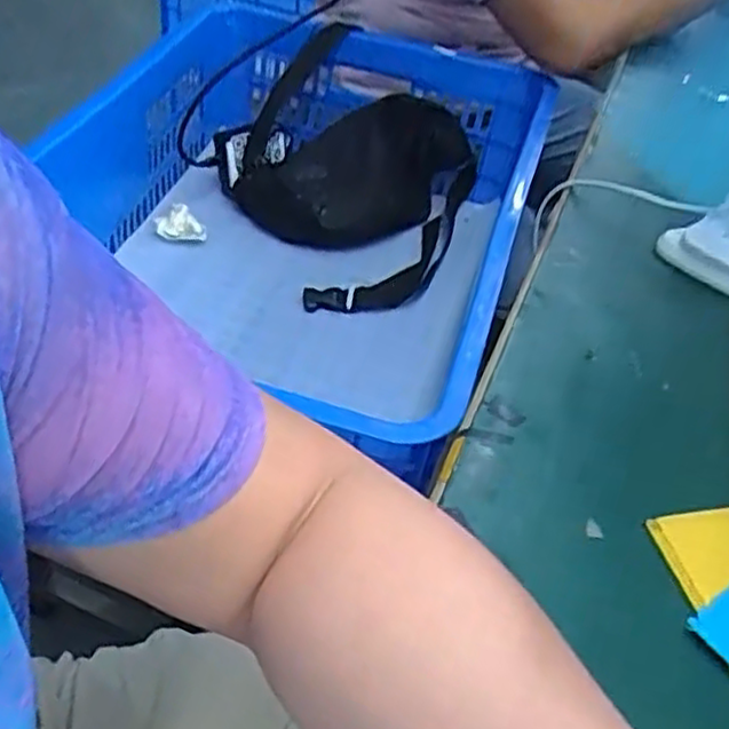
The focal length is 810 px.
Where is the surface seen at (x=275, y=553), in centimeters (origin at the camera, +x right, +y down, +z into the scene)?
(-3.5, 7.5, 31.4)

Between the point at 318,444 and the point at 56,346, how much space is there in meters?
0.13

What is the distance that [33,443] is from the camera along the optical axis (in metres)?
0.23

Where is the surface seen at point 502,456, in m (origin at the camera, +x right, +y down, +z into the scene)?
(0.075, 0.051, 0.452)

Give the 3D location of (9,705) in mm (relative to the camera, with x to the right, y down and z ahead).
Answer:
(-116, 111, 248)

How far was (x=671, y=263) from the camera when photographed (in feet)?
2.01

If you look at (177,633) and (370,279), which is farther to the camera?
(370,279)

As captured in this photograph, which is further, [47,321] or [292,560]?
[292,560]

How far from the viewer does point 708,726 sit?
350 millimetres

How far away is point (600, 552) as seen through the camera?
414 mm

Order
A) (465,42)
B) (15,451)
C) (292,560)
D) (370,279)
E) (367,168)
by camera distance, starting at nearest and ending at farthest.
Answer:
(15,451) < (292,560) < (370,279) < (367,168) < (465,42)

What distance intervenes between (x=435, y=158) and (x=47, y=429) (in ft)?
2.71

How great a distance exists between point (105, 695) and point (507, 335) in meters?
0.34

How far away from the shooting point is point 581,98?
1.29 m

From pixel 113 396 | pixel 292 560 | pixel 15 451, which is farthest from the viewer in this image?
pixel 292 560

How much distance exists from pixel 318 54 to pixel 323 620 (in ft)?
2.68

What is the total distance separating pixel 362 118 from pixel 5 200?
84.0cm

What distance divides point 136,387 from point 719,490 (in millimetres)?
332

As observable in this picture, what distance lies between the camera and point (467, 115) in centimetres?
105.8

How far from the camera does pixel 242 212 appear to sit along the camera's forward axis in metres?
0.94

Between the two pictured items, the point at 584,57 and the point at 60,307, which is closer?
the point at 60,307

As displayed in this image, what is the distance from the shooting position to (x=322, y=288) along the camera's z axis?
0.88 metres

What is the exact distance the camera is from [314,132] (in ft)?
3.38
